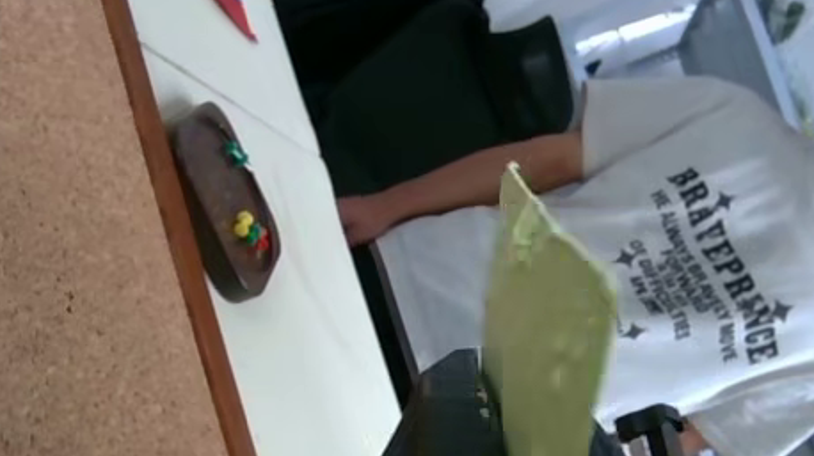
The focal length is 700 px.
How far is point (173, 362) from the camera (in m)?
0.243
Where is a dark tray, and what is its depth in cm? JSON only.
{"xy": [223, 188], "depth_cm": 33.4}
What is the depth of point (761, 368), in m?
0.873
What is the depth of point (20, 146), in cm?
19.3
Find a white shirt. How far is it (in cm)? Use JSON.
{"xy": [747, 295], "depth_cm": 85.6}
